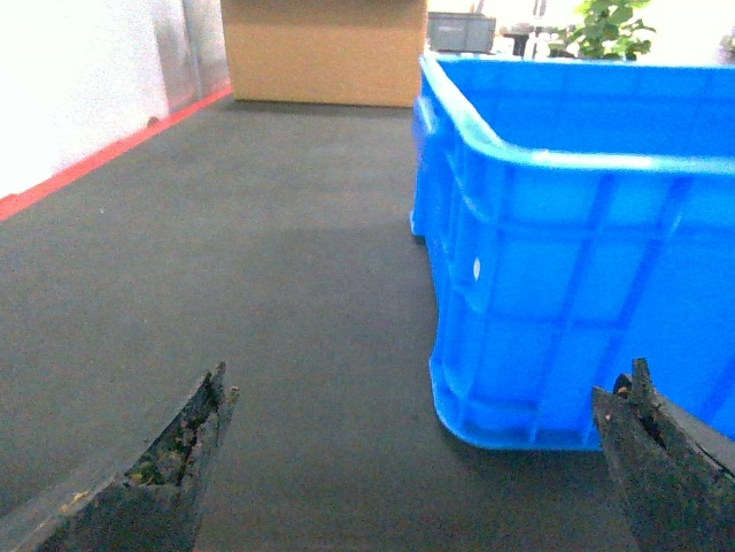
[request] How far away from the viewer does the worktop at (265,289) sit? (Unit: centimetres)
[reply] 43.0cm
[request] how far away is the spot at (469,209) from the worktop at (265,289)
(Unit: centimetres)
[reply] 26.6cm
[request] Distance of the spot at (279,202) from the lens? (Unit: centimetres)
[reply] 61.7cm
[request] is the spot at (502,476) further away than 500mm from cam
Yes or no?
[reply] No
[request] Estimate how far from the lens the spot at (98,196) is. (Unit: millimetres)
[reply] 626mm
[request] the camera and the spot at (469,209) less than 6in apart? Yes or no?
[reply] No
